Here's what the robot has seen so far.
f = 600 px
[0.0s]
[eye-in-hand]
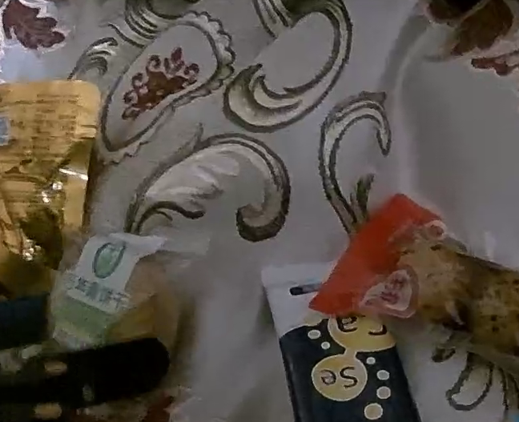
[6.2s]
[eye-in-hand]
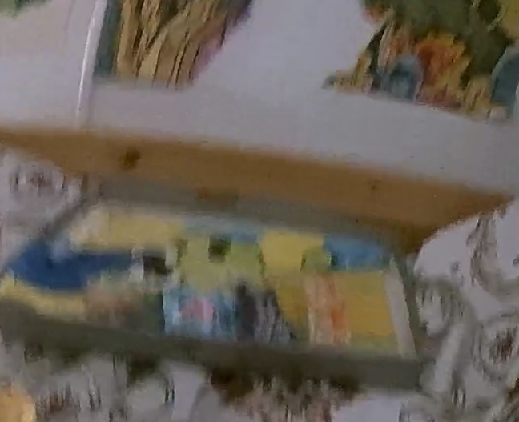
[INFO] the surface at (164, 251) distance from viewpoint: 634 mm
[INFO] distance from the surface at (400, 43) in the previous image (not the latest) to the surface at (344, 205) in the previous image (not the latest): 69 mm
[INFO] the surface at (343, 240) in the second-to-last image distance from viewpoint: 218 mm
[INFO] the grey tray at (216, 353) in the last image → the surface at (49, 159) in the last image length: 381 mm
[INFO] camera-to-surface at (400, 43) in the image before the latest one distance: 225 mm
